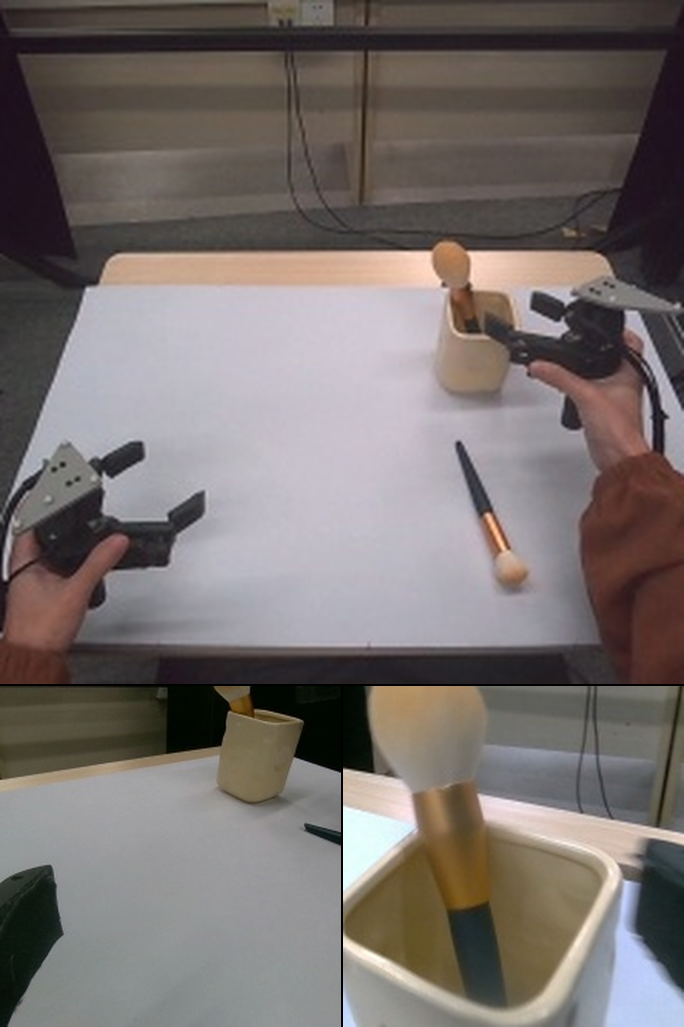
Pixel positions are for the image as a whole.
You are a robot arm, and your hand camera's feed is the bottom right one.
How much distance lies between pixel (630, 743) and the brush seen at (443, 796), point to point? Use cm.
Roughly 132.4 centimetres.
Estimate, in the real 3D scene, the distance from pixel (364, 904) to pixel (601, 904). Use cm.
Roughly 7.9 centimetres.
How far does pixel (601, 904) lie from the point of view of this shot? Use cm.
Roughly 14.2 centimetres.
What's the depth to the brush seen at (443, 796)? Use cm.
Roughly 15.6 centimetres.
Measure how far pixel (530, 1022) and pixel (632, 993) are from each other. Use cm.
Roughly 14.9 centimetres.
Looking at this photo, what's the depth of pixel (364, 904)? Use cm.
Roughly 14.9 centimetres.
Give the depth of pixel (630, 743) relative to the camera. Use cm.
Roughly 138.8 centimetres.
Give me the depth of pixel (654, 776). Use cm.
Roughly 143.0 centimetres.
